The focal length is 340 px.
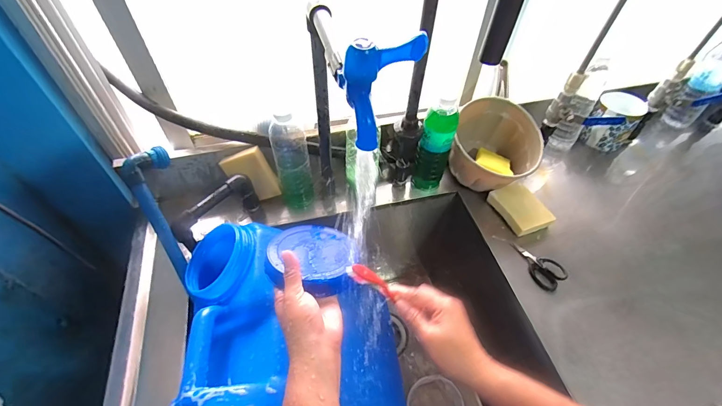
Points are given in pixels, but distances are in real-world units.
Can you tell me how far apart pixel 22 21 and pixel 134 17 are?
142mm

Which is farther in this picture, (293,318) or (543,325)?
(543,325)

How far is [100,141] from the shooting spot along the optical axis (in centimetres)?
60.4

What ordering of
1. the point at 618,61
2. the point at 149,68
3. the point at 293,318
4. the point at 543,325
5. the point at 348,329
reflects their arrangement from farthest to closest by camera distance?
the point at 618,61 > the point at 149,68 > the point at 543,325 > the point at 348,329 > the point at 293,318

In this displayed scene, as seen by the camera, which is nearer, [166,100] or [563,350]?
[563,350]

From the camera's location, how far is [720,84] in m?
0.731

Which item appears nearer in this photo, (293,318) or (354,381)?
(293,318)

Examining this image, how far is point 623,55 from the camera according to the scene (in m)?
0.872

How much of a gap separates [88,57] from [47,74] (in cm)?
9.5

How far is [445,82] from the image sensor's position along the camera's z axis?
73.5cm

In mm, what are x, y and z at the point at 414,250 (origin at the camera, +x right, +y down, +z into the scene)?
(153, 135, 976)

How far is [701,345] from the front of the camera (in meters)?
0.525

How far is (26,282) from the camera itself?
1.890 ft

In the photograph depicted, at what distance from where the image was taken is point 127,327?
510 millimetres

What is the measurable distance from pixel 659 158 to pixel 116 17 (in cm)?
121.2

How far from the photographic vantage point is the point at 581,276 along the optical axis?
1.892ft

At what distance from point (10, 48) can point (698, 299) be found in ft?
3.585

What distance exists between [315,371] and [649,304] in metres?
0.563

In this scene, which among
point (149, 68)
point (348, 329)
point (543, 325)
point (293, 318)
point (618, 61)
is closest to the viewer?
point (293, 318)

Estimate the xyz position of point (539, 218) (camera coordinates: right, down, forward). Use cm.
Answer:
(33.0, 2.8, 63.3)

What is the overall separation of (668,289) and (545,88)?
0.408 meters

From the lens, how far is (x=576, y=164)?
86.0 centimetres

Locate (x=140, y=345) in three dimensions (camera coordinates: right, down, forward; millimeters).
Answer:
(-326, 211, 508)
